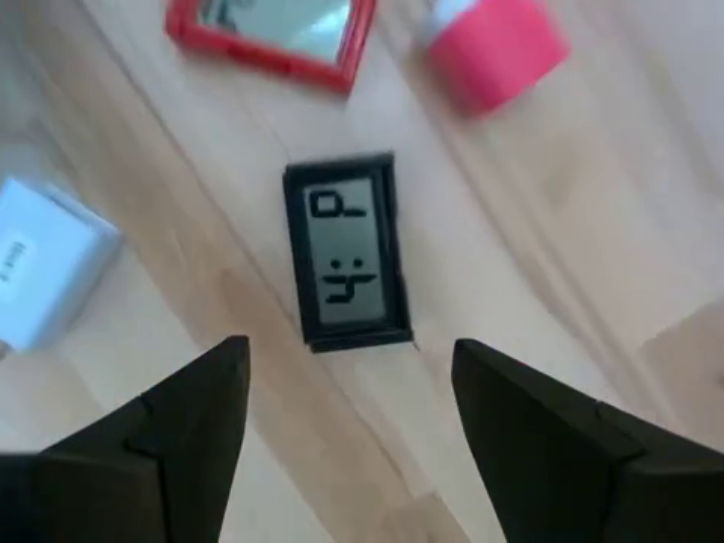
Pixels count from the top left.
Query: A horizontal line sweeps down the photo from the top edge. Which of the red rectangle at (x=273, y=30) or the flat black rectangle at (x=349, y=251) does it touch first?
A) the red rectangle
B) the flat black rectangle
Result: A
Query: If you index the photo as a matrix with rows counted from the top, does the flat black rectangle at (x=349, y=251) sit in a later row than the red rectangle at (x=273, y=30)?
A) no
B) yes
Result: B
